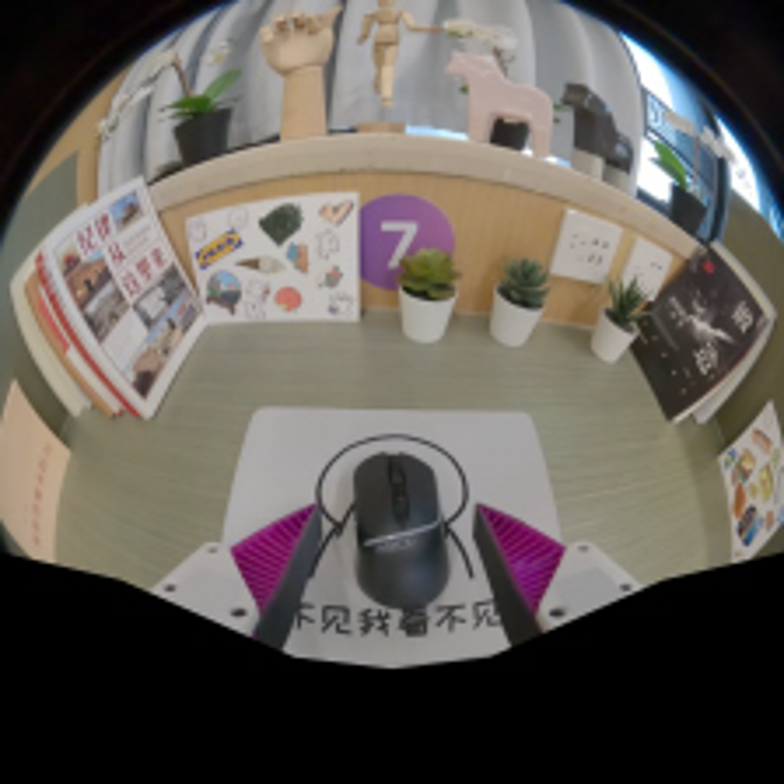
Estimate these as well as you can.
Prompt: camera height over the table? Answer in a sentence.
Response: It's 8.7 in up.

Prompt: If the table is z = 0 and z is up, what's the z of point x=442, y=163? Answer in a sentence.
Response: It's 7.2 in up.

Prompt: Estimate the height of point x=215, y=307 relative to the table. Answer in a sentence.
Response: Its height is 0.9 in.

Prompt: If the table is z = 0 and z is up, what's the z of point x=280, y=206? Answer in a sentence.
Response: Its height is 5.4 in.

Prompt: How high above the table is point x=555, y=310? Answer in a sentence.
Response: It's 0.8 in up.

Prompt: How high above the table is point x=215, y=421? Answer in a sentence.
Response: Its height is 0.0 in.

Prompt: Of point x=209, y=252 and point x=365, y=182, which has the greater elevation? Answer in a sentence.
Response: It's point x=365, y=182.

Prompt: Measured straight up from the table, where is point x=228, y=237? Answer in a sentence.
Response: Its height is 4.4 in.

